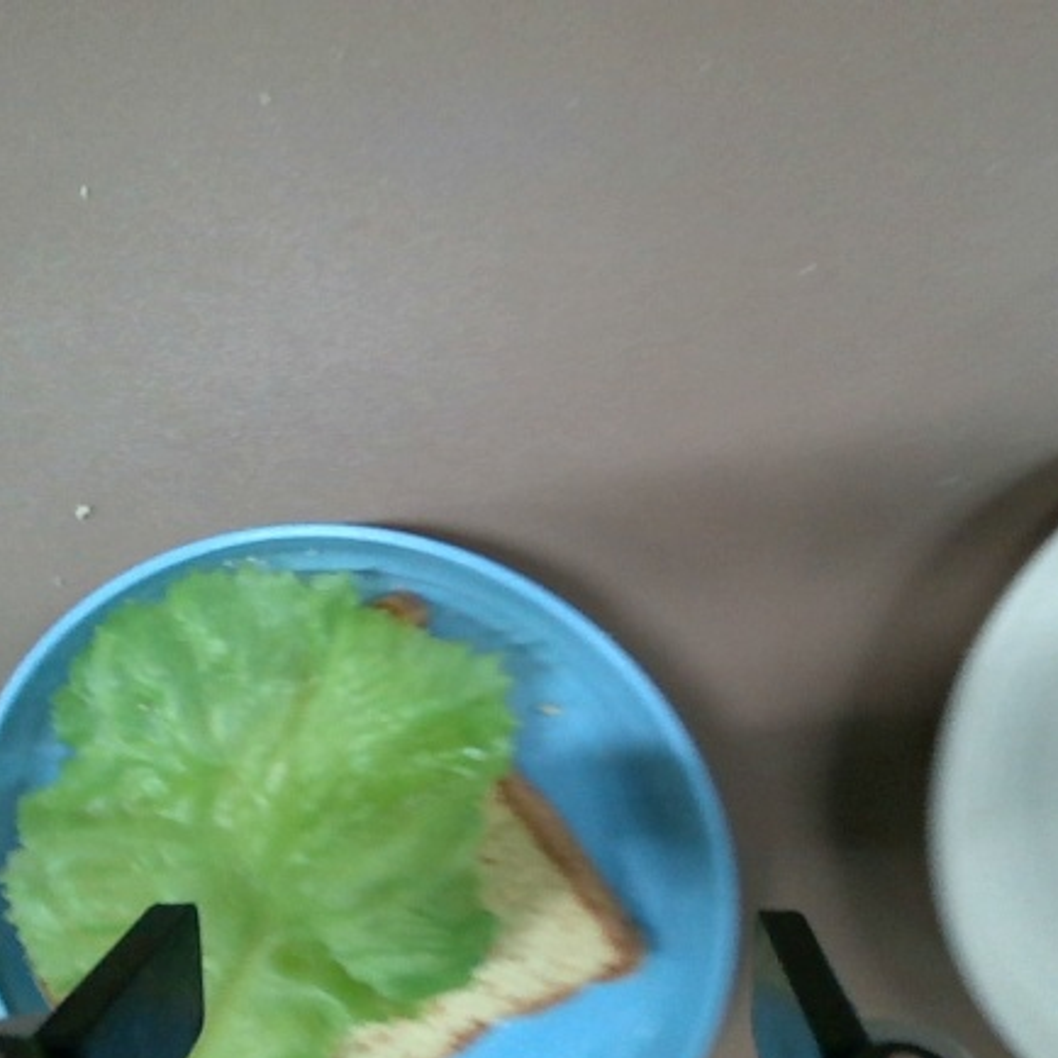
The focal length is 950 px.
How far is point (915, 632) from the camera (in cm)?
24.2
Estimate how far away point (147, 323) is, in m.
0.243
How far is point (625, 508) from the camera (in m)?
0.243
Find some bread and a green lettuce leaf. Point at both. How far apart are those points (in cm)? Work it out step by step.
Bread: pixel (569, 937), depth ~ 24.4 cm
Green lettuce leaf: pixel (286, 761), depth ~ 22.5 cm
Offset across the image ~ 8.4 cm
Depth offset = 24.4 - 22.5 = 1.9 cm
Straight-line distance = sqrt(offset across the image**2 + depth offset**2) = sqrt(8.4**2 + 1.9**2) = 8.6 cm
